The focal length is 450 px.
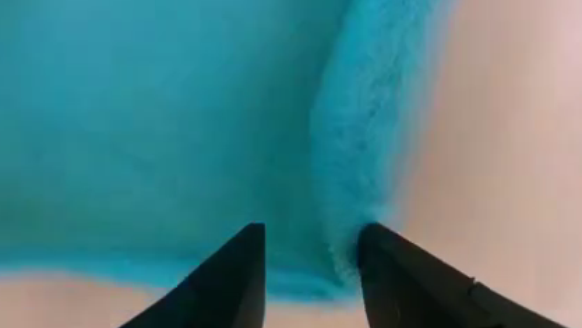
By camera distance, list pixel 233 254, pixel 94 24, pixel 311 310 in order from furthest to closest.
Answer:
pixel 311 310, pixel 94 24, pixel 233 254

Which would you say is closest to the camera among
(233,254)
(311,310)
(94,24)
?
(233,254)

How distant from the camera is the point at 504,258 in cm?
13.5

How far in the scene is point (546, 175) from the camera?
131 millimetres

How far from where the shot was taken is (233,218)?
12.3 centimetres

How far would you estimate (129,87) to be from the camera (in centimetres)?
11.3

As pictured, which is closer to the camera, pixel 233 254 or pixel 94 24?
pixel 233 254

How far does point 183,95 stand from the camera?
0.115 m

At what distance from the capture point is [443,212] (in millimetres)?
130

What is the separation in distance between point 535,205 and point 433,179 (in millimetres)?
32

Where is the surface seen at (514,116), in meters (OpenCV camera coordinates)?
(0.061, -0.013, 0.126)

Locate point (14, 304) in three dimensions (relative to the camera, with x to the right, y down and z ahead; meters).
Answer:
(-0.077, 0.039, 0.122)

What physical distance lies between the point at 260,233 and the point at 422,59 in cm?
6.4

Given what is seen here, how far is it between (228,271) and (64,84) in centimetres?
7.1

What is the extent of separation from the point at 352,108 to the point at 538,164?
56 mm

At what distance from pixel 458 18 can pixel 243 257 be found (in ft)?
0.278

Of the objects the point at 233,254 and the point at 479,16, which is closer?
the point at 233,254

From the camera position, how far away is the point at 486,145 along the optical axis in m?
0.127

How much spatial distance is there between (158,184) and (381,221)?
62 mm

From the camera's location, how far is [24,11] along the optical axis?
0.107m

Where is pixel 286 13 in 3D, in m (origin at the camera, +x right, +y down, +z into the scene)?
(-0.001, -0.038, 0.114)

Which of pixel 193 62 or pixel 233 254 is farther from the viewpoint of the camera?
pixel 193 62

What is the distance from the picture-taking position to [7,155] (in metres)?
0.114
